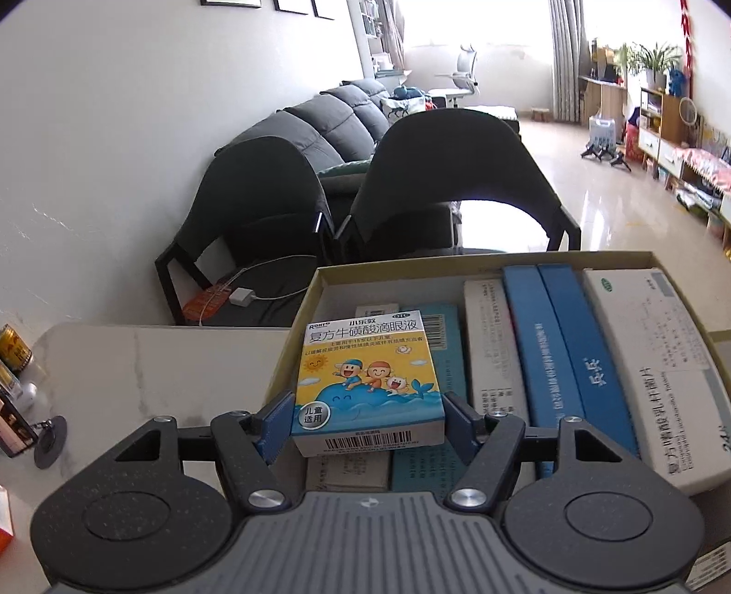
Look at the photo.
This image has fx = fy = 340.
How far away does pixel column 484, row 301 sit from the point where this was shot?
237 mm
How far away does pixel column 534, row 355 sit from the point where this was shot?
178 mm
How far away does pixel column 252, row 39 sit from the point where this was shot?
1194 mm
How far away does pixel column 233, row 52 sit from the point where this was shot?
1098 mm
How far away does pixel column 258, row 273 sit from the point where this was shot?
1149 mm
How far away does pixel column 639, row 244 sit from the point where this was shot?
1521 mm
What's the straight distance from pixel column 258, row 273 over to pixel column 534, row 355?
1082 mm
